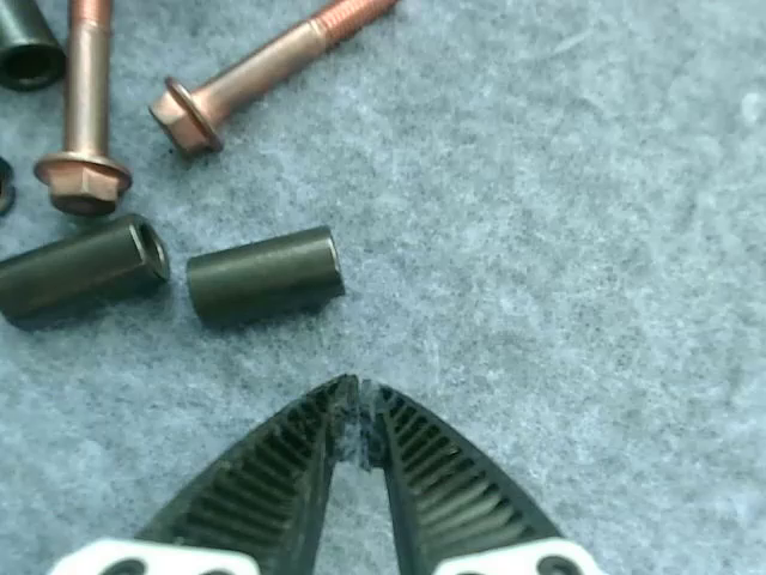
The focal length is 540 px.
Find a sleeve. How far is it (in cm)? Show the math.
Position in the image: (266, 276)
Opposite edges: (190, 297), (339, 262)
Apparent size = √((339 − 190)² + (297 − 262)²) = 153 px
Physical size ≈ 3.5 cm
Distance = focal length × physical size ÷ apparent size = 540 × 3.5 ÷ 153 = 12.4 cm
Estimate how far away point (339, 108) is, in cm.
14.8
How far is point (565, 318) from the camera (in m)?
0.144
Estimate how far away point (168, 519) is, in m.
0.081
